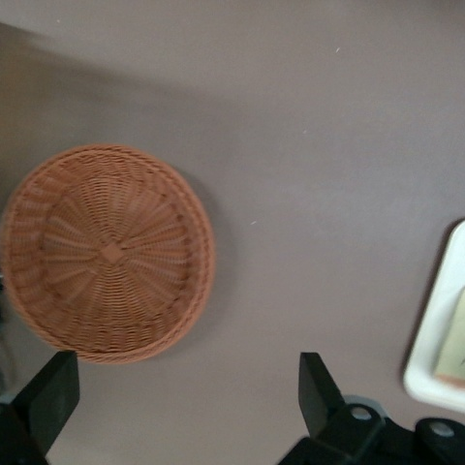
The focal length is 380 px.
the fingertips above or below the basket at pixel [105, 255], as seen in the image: Below.
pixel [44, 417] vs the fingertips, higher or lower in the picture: Lower.
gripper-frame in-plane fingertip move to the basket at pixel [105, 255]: Left by 14.8 centimetres and down by 3.4 centimetres.
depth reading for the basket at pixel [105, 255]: 53.2 centimetres.
